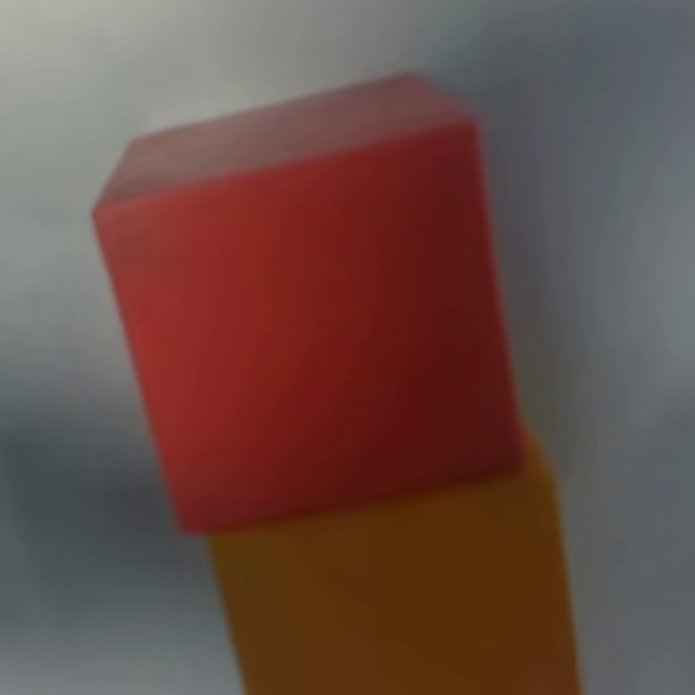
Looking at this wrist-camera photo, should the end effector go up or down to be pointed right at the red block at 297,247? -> up
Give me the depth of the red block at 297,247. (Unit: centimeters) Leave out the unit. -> 10.4
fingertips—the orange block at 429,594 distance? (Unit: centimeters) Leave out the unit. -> 1.5
